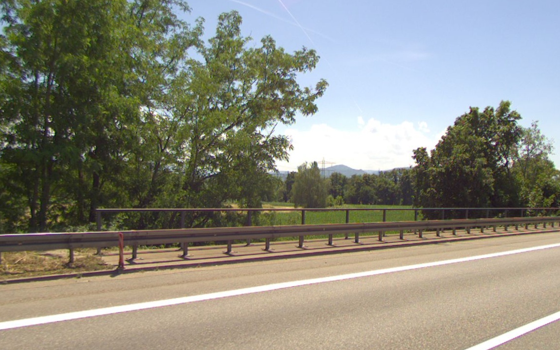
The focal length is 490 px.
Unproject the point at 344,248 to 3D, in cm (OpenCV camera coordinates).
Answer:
(185, 206, 1405)

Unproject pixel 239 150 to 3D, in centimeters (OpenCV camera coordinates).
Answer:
(-156, -87, 1836)

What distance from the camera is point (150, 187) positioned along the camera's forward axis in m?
18.4

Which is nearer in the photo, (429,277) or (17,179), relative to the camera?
(429,277)

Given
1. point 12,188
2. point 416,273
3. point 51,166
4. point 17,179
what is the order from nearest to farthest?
1. point 416,273
2. point 51,166
3. point 17,179
4. point 12,188

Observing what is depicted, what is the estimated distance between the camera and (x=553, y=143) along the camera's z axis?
46.6m

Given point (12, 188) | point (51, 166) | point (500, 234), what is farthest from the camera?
point (500, 234)

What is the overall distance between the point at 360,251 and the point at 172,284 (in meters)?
7.37

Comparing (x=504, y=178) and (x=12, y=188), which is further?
(x=504, y=178)

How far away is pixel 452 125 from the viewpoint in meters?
45.6

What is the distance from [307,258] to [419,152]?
32478 mm

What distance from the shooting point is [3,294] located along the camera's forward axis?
7.01m

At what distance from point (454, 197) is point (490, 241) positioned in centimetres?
3039

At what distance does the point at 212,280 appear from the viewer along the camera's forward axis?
8699 mm

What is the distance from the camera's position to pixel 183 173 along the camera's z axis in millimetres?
18381

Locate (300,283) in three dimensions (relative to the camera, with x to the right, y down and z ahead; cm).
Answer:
(38, 194, 901)

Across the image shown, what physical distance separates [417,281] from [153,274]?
504cm

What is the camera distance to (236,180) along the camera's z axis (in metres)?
18.1

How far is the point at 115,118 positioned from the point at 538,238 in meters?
16.8

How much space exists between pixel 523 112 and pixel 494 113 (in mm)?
3129

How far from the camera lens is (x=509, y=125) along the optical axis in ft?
144

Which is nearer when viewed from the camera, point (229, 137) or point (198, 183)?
point (229, 137)

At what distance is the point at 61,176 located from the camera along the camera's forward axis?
58.7 feet
